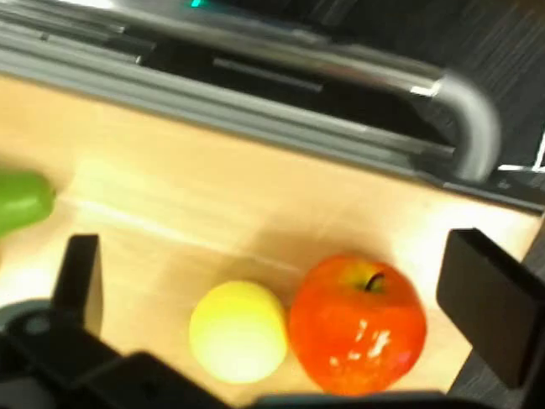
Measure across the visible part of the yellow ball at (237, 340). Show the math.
Actual size ≈ 6.3 cm
Edge pixels: (233, 280), (241, 384)
Size in the image = √((241 - 233)² + (384 - 280)²) = 104 px
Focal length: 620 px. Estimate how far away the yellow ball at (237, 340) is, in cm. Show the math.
Distance = focal length × actual size / size in the image = 620 × 6.3 / 104 = 37.6 cm
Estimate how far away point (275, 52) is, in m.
0.338
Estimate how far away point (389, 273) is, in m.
0.324
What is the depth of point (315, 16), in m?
0.916
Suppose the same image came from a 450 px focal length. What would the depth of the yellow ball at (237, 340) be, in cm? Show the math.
Distance = focal length × actual size / size in the image = 450 × 6.3 / 104 = 27.3 cm
